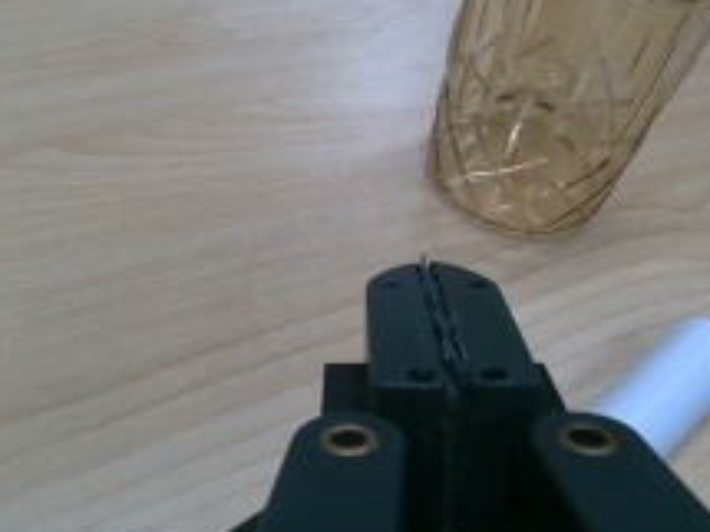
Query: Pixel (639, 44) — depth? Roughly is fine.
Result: 198 mm
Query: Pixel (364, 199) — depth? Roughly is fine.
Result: 266 mm
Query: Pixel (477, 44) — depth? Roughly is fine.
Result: 222 mm
